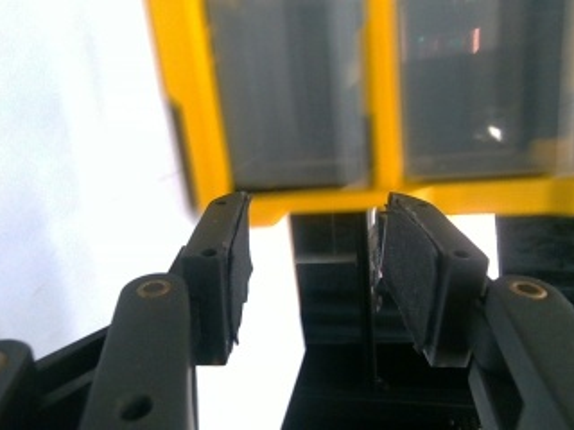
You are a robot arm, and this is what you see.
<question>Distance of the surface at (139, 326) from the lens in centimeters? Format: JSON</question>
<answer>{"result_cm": 6.1}</answer>
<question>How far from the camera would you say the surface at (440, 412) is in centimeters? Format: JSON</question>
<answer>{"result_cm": 115.6}</answer>
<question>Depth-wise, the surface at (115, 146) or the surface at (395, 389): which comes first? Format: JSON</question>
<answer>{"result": "surface at (115, 146)"}</answer>
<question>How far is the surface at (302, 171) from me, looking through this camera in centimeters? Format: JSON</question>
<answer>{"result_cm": 21.5}</answer>
